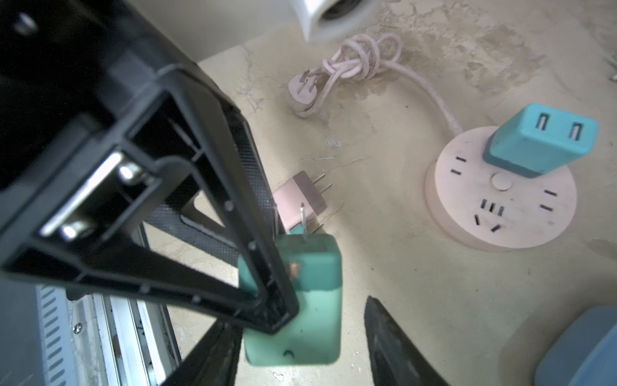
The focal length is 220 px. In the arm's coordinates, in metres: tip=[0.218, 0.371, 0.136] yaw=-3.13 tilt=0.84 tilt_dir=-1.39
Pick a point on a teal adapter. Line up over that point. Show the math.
Teal adapter: pixel (540, 147)
Going straight down, the gripper lands at: (302, 314)
Offset right in the picture ≈ 0.153 m
Offset up in the picture ≈ 0.089 m
Picture right, in the arm's axes = (cos(yaw), sin(yaw)) = (cos(-3.13), sin(-3.13)) = (-1.000, -0.012)
Picture up, in the arm's axes = (-sin(yaw), cos(yaw)) = (0.012, -1.000)
Move = offset right · picture right + offset up · picture up = 0.153 · (-1.000, -0.012) + 0.089 · (0.012, -1.000) = (-0.152, -0.091) m
Goal = tip + move = (0.218, 0.371) + (-0.152, -0.091) = (0.066, 0.280) m
Length of the move = √((-0.152)² + (-0.091)²) = 0.177 m
Lined up already (within 0.02 m)? 0.177 ≥ 0.02, so no
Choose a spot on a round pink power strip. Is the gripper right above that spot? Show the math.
Round pink power strip: pixel (500, 206)
Going straight down, the gripper lands at: (302, 314)
Offset right in the picture ≈ 0.145 m
Offset up in the picture ≈ 0.063 m
Picture right, in the arm's axes = (cos(yaw), sin(yaw)) = (cos(-3.13), sin(-3.13)) = (-1.000, -0.012)
Picture up, in the arm's axes = (-sin(yaw), cos(yaw)) = (0.012, -1.000)
Move = offset right · picture right + offset up · picture up = 0.145 · (-1.000, -0.012) + 0.063 · (0.012, -1.000) = (-0.144, -0.065) m
Goal = tip + move = (0.218, 0.371) + (-0.144, -0.065) = (0.074, 0.306) m
Length of the move = √((-0.144)² + (-0.065)²) = 0.158 m
Lined up (within 0.02 m)? 0.158 ≥ 0.02, so no
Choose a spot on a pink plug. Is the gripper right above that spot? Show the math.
Pink plug: pixel (300, 197)
Going straight down, the gripper lands at: (302, 314)
Offset right in the picture ≈ -0.019 m
Offset up in the picture ≈ 0.082 m
Picture right, in the arm's axes = (cos(yaw), sin(yaw)) = (cos(-3.13), sin(-3.13)) = (-1.000, -0.012)
Picture up, in the arm's axes = (-sin(yaw), cos(yaw)) = (0.012, -1.000)
Move = offset right · picture right + offset up · picture up = -0.019 · (-1.000, -0.012) + 0.082 · (0.012, -1.000) = (0.020, -0.082) m
Goal = tip + move = (0.218, 0.371) + (0.020, -0.082) = (0.238, 0.289) m
Length of the move = √(0.020² + (-0.082)²) = 0.084 m
Lined up (within 0.02 m)? 0.084 ≥ 0.02, so no
